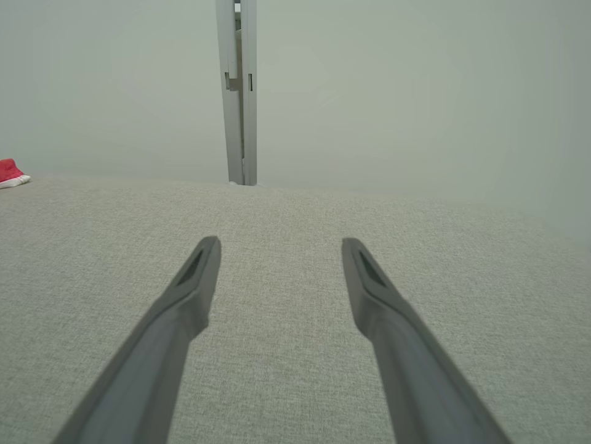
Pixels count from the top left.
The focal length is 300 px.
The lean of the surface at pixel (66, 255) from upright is 90°.
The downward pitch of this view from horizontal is 33°.
